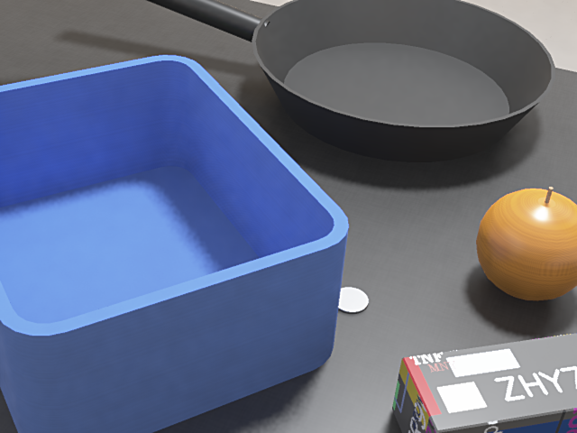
camera to the coin at <352, 300> distance pls
[centimetres] Roughly is fine. Reply in plain English.

The estimated depth of the coin at <352, 300> from the camera is 52cm.

camera to the pan at <392, 71> distance pls
[centimetres] Roughly is fine. Reply in plain English.

The estimated depth of the pan at <392, 71> from the camera is 75cm.

camera to pixel <554, 402> distance pls
[centimetres] Roughly is fine. Reply in plain English.

The estimated depth of pixel <554, 402> from the camera is 41cm.

camera to pixel <131, 386> distance pls
[centimetres] Roughly is fine. Reply in plain English.

The estimated depth of pixel <131, 386> from the camera is 41cm.

camera to pixel <549, 216> distance pls
[centimetres] Roughly is fine. Reply in plain English.

The estimated depth of pixel <549, 216> from the camera is 50cm.

